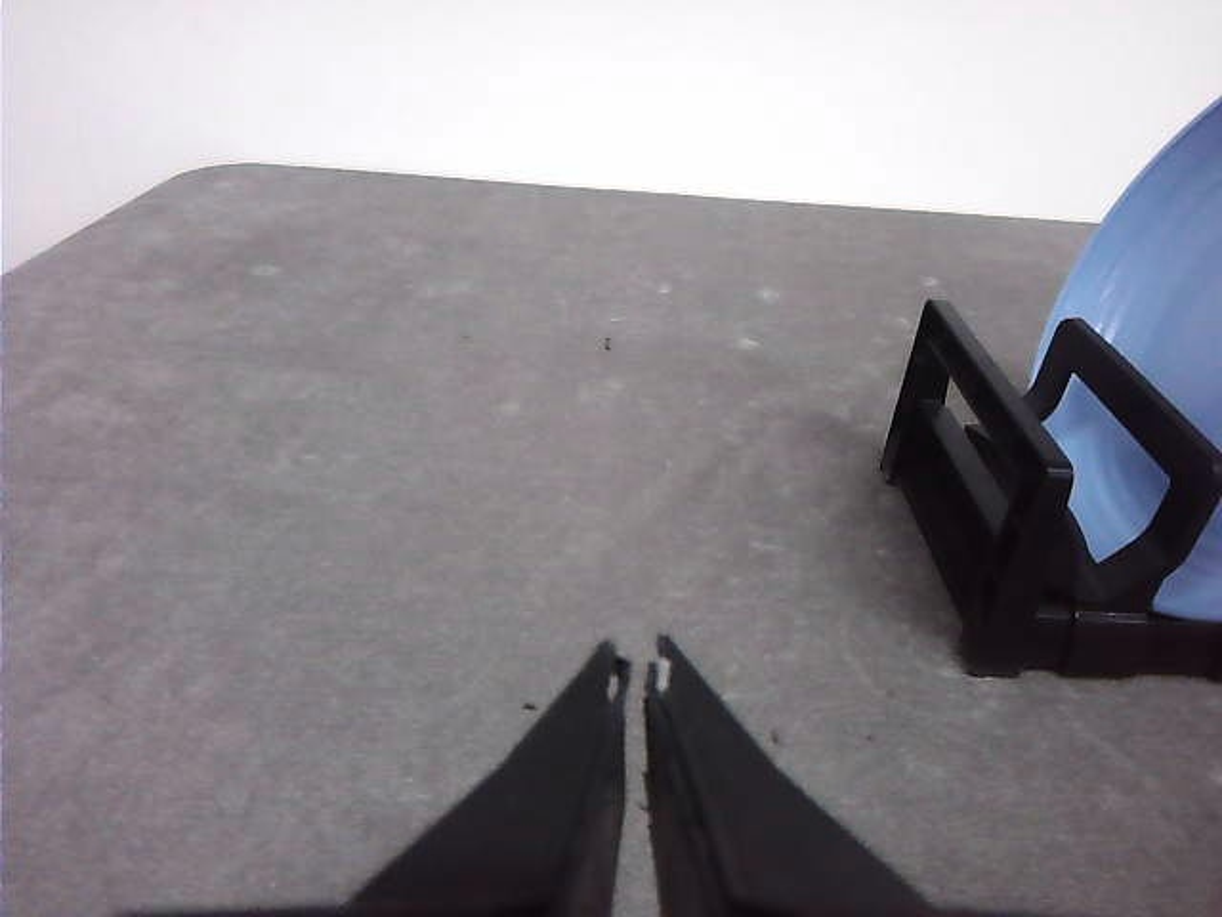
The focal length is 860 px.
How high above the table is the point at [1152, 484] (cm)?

about 4.9 centimeters

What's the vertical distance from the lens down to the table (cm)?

about 20.6 centimeters

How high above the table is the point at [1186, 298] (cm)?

about 8.3 centimeters

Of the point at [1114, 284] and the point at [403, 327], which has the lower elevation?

the point at [403, 327]

